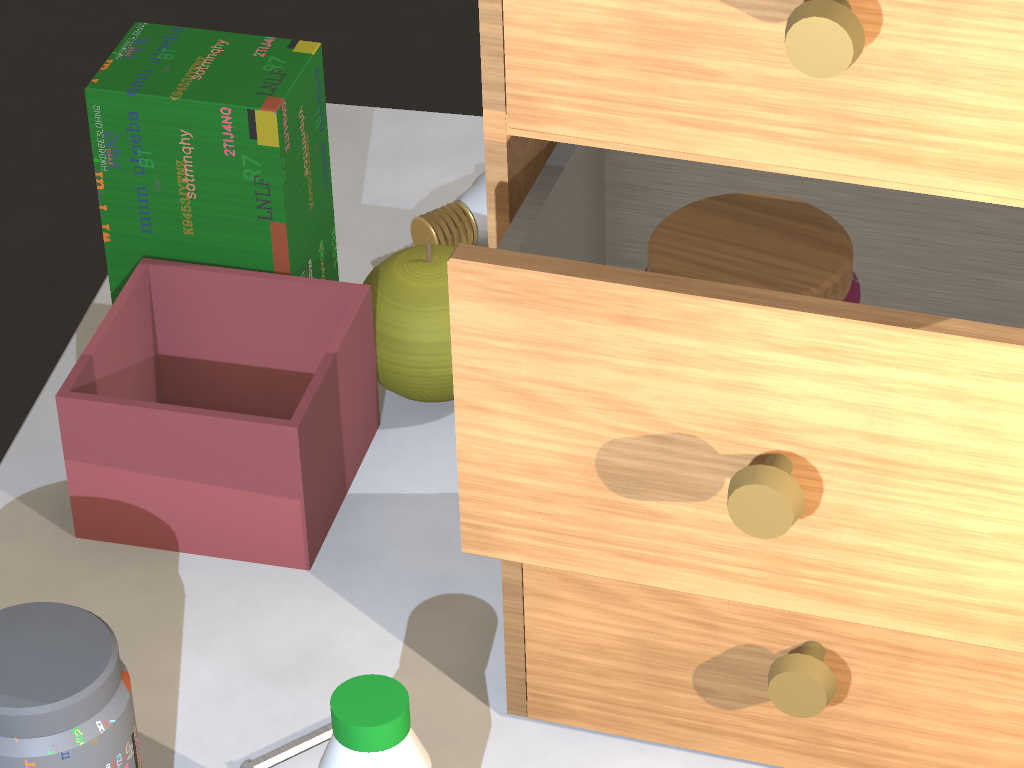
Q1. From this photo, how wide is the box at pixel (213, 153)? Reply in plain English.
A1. That'd be about 0.4 feet.

